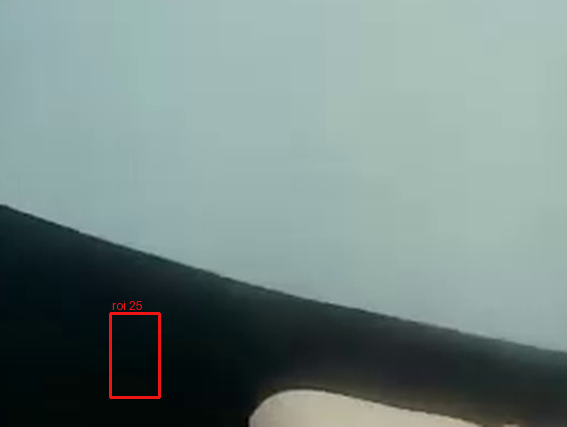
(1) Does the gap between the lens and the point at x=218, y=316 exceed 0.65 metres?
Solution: No
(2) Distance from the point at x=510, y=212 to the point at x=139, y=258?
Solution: 0.403 metres
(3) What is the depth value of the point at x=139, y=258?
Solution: 0.410 metres
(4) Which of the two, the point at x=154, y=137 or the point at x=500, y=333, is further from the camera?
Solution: The point at x=500, y=333
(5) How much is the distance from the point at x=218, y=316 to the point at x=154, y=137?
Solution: 0.170 metres
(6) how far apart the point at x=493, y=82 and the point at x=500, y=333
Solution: 0.313 metres
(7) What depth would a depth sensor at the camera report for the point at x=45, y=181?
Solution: 0.398 metres
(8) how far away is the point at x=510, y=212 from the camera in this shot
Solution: 0.490 metres
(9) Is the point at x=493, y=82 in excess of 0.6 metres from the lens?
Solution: No
